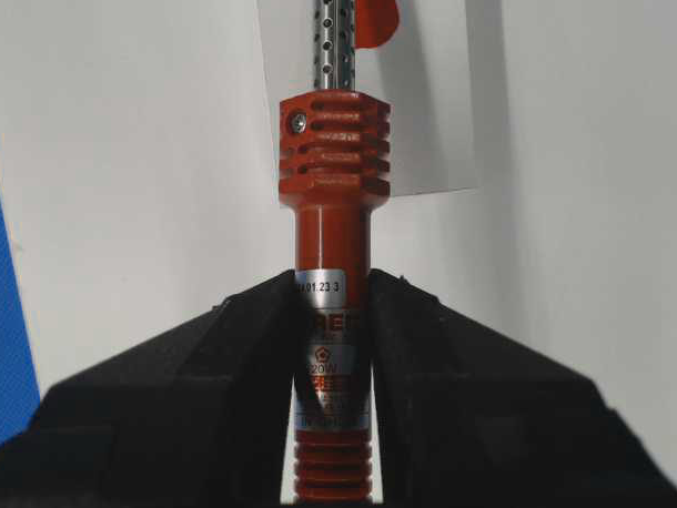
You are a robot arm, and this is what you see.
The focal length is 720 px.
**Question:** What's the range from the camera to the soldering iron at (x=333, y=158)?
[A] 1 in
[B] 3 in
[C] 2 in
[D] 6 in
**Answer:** [D] 6 in

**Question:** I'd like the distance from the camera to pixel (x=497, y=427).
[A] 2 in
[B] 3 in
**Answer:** [B] 3 in

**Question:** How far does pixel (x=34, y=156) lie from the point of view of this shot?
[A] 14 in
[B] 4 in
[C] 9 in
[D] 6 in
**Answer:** [C] 9 in

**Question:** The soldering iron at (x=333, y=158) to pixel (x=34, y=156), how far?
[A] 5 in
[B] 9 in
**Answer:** [A] 5 in

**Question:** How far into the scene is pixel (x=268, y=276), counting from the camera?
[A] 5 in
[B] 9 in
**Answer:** [B] 9 in

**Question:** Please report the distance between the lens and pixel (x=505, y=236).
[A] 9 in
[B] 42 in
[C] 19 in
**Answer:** [A] 9 in

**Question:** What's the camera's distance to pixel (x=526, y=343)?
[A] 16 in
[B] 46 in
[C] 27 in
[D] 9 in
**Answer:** [D] 9 in

